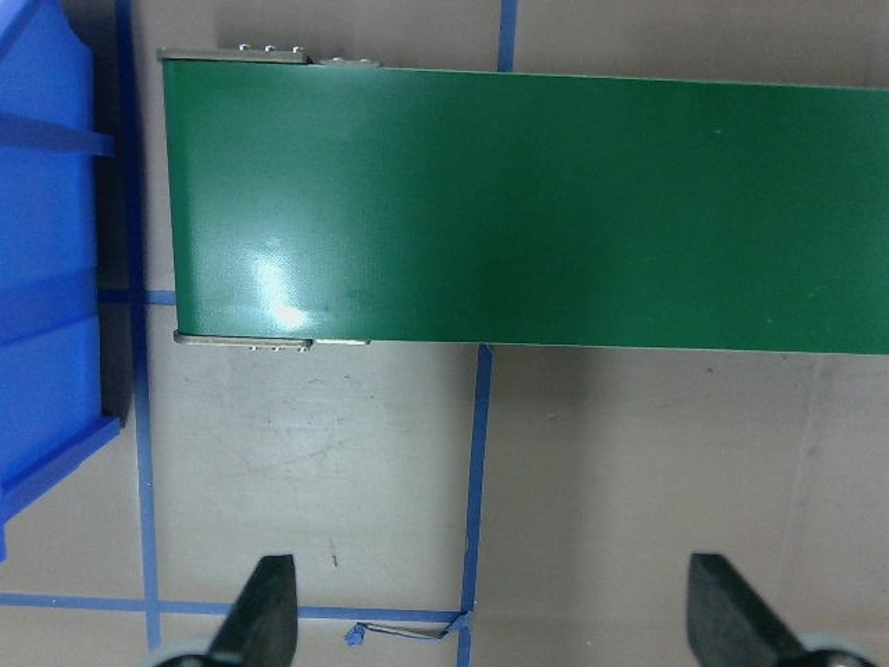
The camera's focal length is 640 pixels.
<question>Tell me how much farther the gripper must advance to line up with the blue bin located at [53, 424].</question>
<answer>226 millimeters forward.</answer>
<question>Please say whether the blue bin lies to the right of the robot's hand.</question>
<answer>no</answer>
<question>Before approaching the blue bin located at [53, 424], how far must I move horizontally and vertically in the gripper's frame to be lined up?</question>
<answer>253 millimeters left; 22 millimeters down.</answer>
